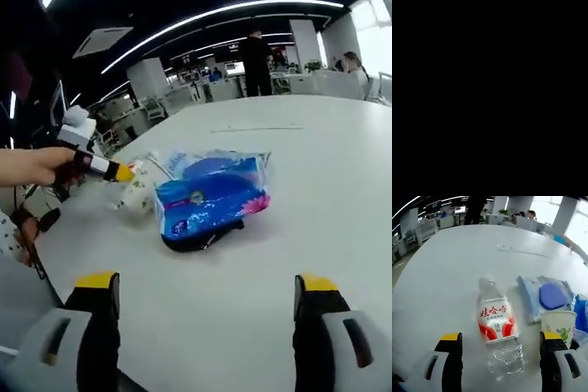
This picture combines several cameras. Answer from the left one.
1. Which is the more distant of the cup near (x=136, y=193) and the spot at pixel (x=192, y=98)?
I'd go with the spot at pixel (x=192, y=98).
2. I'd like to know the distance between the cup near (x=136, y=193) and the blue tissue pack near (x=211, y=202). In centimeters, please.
12.1 centimeters or so.
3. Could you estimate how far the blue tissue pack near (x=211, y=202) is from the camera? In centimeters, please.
21.2 centimeters, roughly.
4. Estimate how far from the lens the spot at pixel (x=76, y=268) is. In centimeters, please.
24.0 centimeters from the camera.
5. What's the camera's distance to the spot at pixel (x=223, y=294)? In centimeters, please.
Roughly 15.3 centimeters from the viewpoint.
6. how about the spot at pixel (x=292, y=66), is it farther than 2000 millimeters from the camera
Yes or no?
Yes
